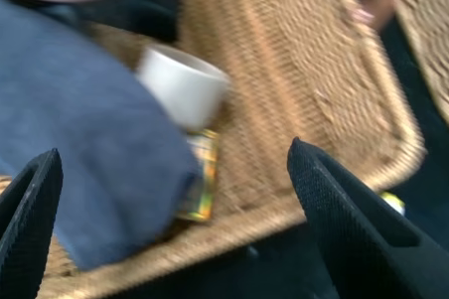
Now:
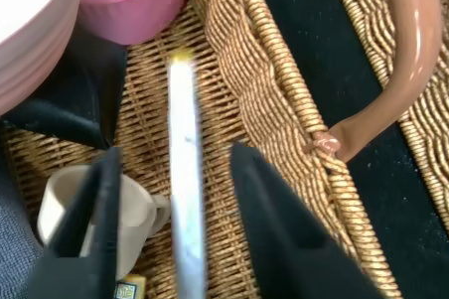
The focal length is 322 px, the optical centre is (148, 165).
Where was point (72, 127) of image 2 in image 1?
[152, 15]
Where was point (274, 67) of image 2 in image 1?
out of view
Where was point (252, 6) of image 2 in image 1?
out of view
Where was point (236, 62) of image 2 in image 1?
out of view
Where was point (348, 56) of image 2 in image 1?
out of view
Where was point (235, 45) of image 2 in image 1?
out of view
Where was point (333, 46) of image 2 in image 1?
out of view
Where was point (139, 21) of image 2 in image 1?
out of view
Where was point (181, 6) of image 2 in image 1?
out of view
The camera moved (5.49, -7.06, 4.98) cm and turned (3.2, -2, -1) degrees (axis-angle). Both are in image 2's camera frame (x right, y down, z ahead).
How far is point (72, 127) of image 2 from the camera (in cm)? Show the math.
Same point in image 1: (152, 15)
Lens distortion: small
Without the rotation = (152, 15) rotated by (-3.2, 2, 1) degrees = (165, 36)
Disparity in x = 165 - 72 = 93 px
Pixels from centre = 165 - 148 = 17 px
Depth = (focal length * move right - pixels from centre * move ahead) / disparity = (322 * 5.49 - 17 * 4.98) / 93 = (1767.78 - 84.66) / 93 = 1683.12 / 93 = 18.1 cm
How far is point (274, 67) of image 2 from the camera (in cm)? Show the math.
Same point in image 1: out of view, so can't triangulate
Depth by eye ~ 16.3 cm
